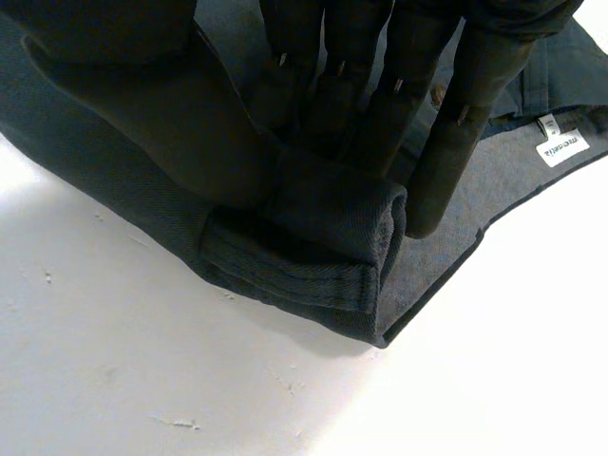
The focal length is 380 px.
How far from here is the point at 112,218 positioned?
0.120 m

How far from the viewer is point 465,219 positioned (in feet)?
0.619

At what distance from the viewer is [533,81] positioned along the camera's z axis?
0.236 meters

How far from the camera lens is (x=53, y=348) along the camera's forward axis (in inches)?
4.01

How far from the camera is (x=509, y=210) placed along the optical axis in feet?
0.669

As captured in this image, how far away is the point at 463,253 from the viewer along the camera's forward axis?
180mm
